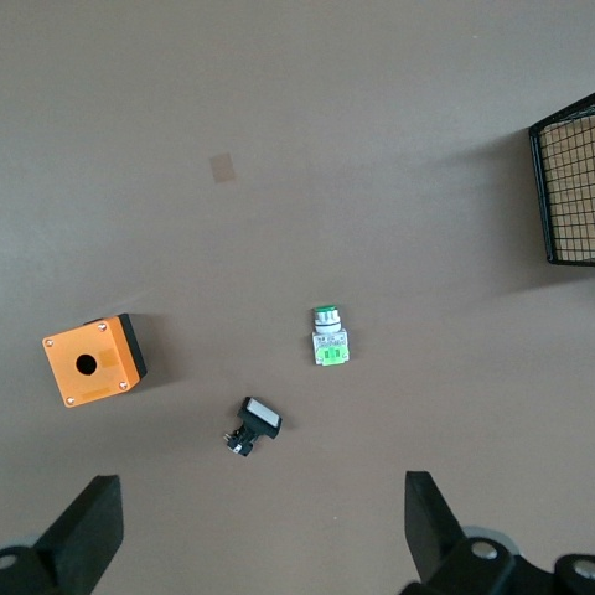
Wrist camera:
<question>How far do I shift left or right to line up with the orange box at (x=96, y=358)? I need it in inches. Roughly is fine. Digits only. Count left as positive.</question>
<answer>8</answer>
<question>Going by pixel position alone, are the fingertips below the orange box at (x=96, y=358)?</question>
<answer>yes</answer>
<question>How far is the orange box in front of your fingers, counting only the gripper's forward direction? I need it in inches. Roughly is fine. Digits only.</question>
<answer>13</answer>
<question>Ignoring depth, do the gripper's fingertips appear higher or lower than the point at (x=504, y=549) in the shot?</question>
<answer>higher</answer>
